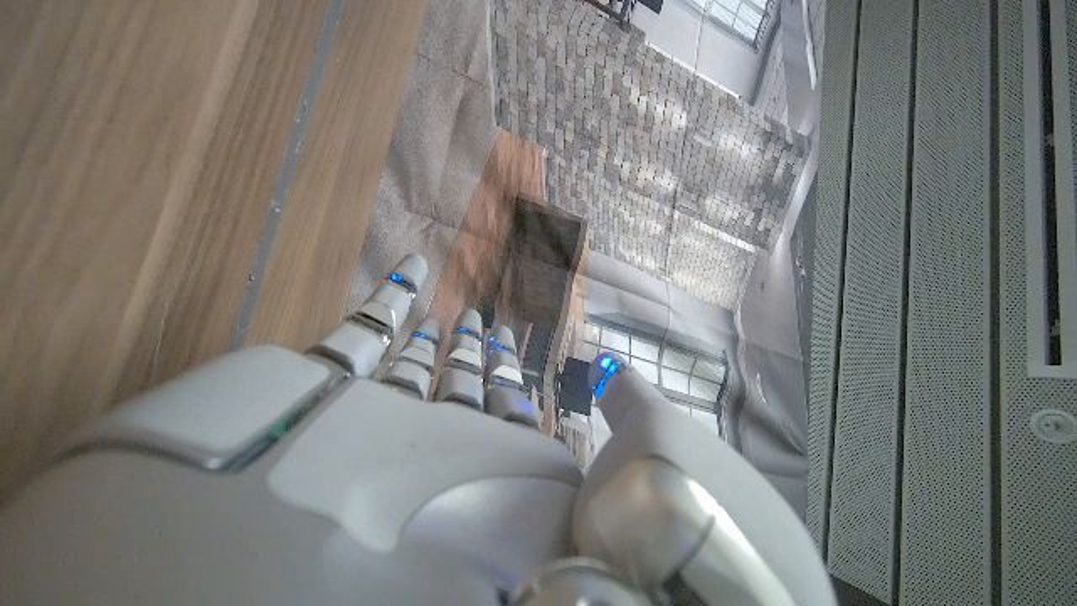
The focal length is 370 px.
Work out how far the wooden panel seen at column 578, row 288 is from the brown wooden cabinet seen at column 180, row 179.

19.5 inches

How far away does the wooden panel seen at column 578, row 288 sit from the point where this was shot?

23.4 inches

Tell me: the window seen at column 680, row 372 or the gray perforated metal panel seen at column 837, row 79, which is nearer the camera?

The window

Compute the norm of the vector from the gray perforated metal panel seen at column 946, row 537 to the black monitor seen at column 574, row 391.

48.0 inches

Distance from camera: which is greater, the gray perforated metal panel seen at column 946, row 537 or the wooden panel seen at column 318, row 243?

The gray perforated metal panel

